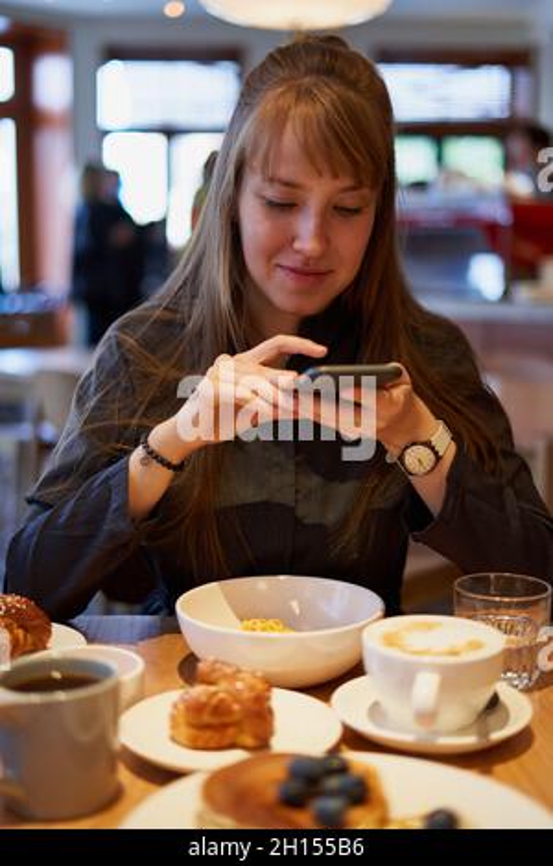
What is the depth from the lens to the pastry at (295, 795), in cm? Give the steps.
Opposite edges: (201, 790), (385, 794)
Physical size across the line of sight ~ 13.5 cm
Size in pixels = sqrt((385 - 201)**2 + (794 - 790)**2) = 184 px
Focal length ~ 1130 px
Distance from the camera = focal length * physical size / size in pixels = 1130 * 13.5 / 184 = 82.9 cm
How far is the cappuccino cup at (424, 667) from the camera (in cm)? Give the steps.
Opposite edges: (363, 667), (503, 667)
Physical size across the line of sight ~ 12.5 cm
Size in pixels = 503 - 363 = 140 px
Distance from the camera = focal length * physical size / size in pixels = 1130 * 12.5 / 140 = 100.9 cm
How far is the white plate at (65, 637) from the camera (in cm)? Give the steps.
Opposite edges: (49, 641), (86, 641)
Physical size across the line of sight ~ 4.3 cm
Size in pixels = 86 - 49 = 37 px
Distance from the camera = focal length * physical size / size in pixels = 1130 * 4.3 / 37 = 131.3 cm
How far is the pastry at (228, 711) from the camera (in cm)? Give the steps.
Opposite edges: (170, 713), (273, 713)
Physical size across the line of sight ~ 9.2 cm
Size in pixels = 273 - 170 = 103 px
Distance from the camera = focal length * physical size / size in pixels = 1130 * 9.2 / 103 = 100.9 cm
